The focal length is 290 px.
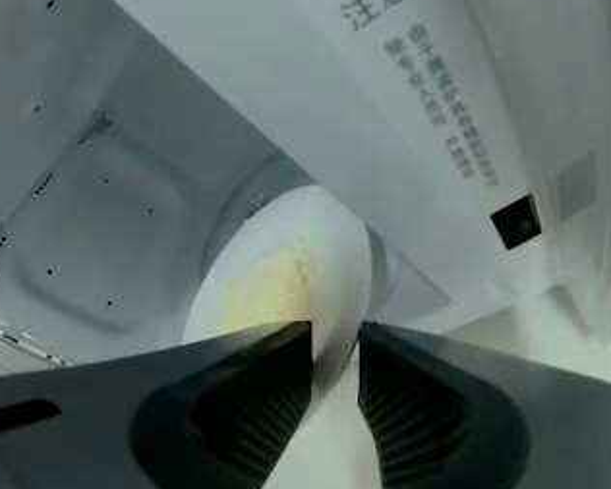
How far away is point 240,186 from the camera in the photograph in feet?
1.07

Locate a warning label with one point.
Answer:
(381,20)

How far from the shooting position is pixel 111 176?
1.053ft

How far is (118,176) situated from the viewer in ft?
1.08

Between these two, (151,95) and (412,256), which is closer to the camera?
(412,256)

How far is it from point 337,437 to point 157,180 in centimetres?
35.2

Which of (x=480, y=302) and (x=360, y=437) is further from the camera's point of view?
(x=360, y=437)

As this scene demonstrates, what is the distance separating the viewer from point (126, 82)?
10.78 inches

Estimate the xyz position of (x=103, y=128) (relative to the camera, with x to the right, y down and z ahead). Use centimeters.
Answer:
(-25.5, -13.1, 31.0)

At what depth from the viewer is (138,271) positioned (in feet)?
1.02

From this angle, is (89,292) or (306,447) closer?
(306,447)

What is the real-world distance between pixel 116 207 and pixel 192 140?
0.408ft

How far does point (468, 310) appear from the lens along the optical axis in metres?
0.12

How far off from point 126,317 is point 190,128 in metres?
0.23

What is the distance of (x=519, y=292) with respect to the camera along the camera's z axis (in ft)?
0.36

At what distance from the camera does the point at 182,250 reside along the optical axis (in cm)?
34.2

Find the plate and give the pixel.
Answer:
(281,273)

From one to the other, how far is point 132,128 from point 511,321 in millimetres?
428

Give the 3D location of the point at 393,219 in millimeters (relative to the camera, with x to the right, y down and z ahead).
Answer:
(22, -6, 72)
